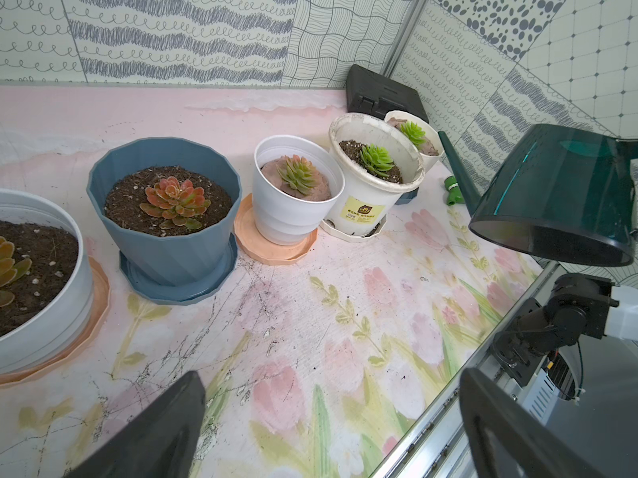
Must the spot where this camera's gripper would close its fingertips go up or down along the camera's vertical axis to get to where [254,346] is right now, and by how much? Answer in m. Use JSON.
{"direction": "down", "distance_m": 0.077}

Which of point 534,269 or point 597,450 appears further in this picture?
point 534,269

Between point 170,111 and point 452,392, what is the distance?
66.8 centimetres

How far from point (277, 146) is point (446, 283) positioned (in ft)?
1.270

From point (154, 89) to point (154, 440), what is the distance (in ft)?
2.107

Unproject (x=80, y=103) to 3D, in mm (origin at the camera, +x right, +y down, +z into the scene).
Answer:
(-401, -214, 468)

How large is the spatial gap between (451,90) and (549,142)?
1.734ft

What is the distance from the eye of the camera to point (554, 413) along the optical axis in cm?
41.6

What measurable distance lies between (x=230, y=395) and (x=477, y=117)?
84.2cm

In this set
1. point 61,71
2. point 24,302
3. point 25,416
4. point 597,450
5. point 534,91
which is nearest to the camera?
point 24,302

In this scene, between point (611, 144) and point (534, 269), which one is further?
point (534, 269)

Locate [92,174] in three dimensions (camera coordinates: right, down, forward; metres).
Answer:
(-0.211, -0.057, 0.261)

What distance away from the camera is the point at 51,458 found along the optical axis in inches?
9.72

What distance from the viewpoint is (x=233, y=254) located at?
386 mm

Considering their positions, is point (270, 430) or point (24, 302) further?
point (270, 430)

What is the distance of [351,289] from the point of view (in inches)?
17.06

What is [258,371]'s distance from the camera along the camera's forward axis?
13.01 inches

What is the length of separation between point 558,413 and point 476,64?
75.8 cm

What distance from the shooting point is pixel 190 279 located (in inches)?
13.20

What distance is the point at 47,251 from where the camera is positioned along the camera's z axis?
24.7 centimetres

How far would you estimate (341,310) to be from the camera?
407 mm

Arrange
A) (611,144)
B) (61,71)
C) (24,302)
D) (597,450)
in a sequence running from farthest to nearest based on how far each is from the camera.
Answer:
(61,71), (597,450), (611,144), (24,302)

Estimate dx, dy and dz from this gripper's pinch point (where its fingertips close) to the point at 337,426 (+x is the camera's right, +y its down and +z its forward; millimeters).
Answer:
(18, 160, 227)

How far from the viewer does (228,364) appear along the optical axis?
0.324m

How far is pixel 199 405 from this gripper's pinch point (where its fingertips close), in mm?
46

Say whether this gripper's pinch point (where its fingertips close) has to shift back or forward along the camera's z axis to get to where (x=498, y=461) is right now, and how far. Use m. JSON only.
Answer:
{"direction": "back", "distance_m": 0.018}

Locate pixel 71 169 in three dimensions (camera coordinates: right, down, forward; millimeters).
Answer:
(-353, -94, 399)
